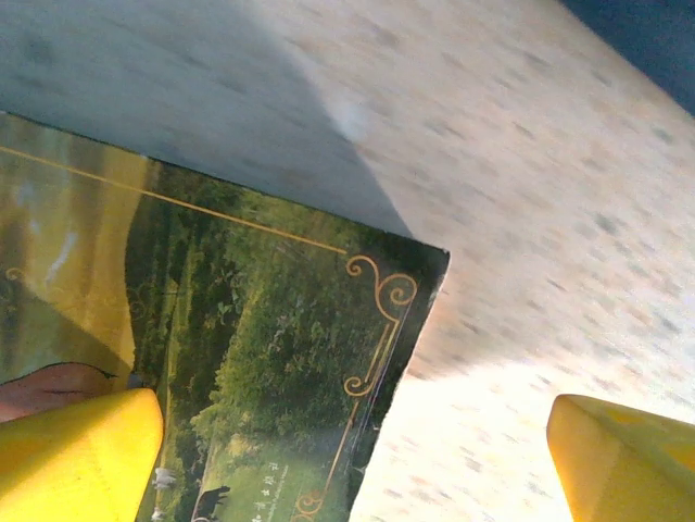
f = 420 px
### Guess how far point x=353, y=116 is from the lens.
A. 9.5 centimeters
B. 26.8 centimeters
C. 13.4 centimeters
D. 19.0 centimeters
A

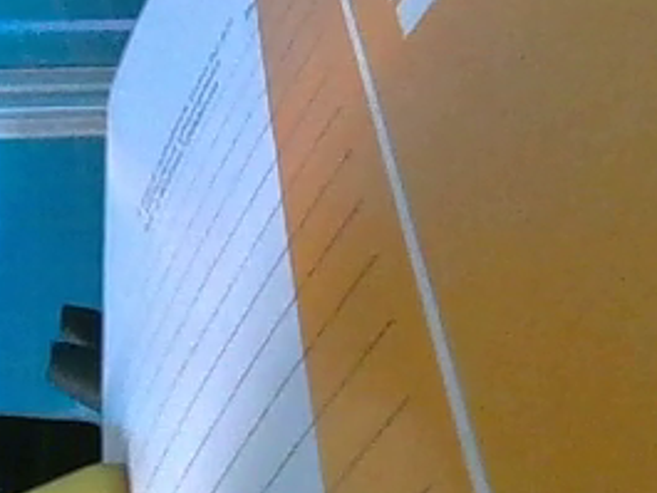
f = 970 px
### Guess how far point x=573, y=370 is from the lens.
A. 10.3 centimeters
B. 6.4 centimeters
B

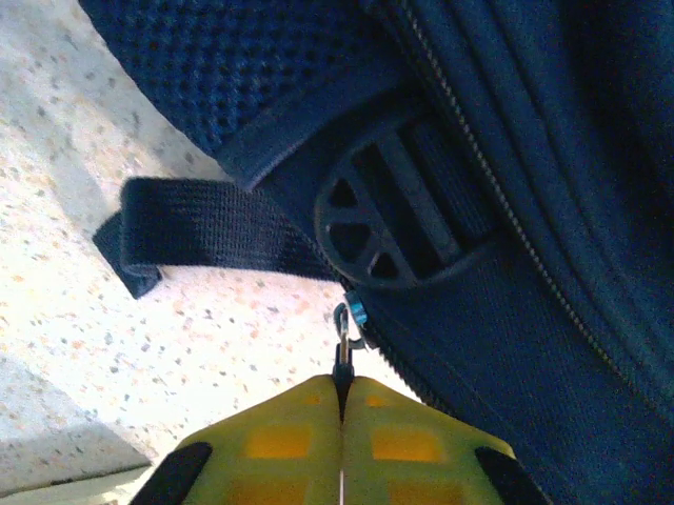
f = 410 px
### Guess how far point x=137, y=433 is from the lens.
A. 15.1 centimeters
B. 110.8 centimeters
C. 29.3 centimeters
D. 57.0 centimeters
A

